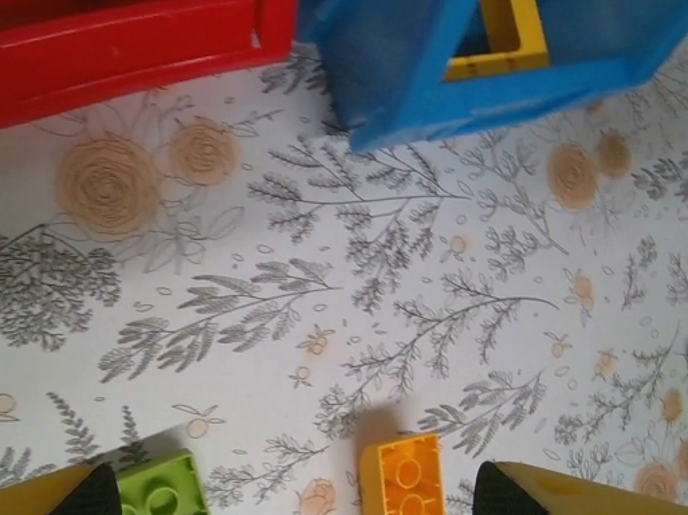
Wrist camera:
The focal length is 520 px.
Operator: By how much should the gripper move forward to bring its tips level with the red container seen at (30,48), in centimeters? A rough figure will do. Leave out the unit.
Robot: 11
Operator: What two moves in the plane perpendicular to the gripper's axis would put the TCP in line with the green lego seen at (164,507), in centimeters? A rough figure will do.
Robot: left by 5 / down by 9
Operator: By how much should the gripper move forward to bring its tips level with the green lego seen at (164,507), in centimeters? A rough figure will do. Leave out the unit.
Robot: 8
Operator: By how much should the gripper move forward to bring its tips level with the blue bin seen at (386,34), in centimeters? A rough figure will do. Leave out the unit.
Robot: 14
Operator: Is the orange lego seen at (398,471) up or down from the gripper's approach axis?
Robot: down
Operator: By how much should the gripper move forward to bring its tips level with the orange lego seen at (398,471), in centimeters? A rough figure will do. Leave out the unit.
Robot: 11
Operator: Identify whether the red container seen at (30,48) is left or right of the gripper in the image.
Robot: left
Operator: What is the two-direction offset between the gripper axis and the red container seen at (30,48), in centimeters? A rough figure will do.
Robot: left by 8 / up by 7
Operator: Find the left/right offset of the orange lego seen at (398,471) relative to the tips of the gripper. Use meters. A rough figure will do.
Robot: right by 0.05
